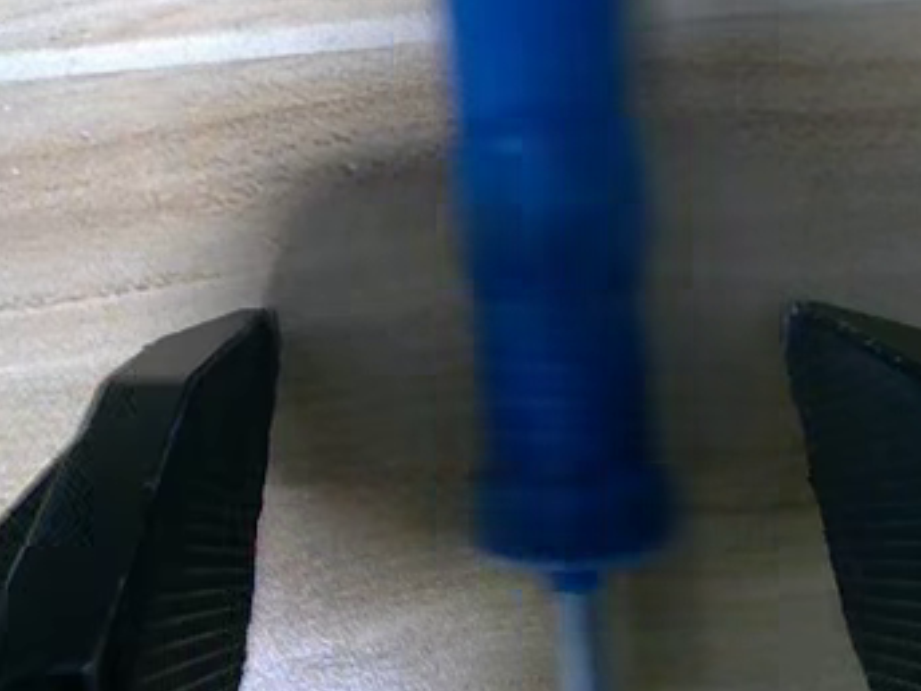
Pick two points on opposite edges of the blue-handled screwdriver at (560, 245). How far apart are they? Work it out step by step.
Real size: about 1.6 cm
Edge pixels: (466, 251), (643, 241)
Size in the image = sqrt((643 - 466)^2 + (251 - 241)^2) = 177 px
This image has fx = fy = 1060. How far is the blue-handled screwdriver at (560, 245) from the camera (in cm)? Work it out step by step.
Depth = focal length * real size / size in the image = 1060 * 1.6 / 177 = 9.6 cm
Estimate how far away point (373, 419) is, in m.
0.106
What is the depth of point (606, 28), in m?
0.097
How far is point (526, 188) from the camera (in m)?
0.095
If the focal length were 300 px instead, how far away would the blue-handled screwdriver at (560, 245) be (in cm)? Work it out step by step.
Depth = focal length * real size / size in the image = 300 * 1.6 / 177 = 2.7 cm
